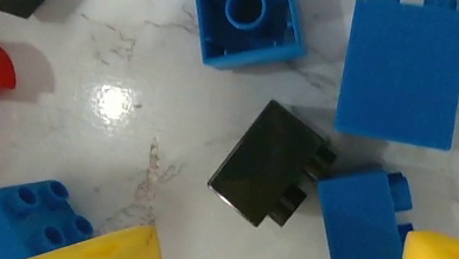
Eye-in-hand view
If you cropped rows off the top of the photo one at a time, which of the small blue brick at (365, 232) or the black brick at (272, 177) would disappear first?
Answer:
the black brick
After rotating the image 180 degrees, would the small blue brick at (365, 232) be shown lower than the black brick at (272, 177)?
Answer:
no
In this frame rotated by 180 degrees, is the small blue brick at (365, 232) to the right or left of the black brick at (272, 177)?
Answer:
left
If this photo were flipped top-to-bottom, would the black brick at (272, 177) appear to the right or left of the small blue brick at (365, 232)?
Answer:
left
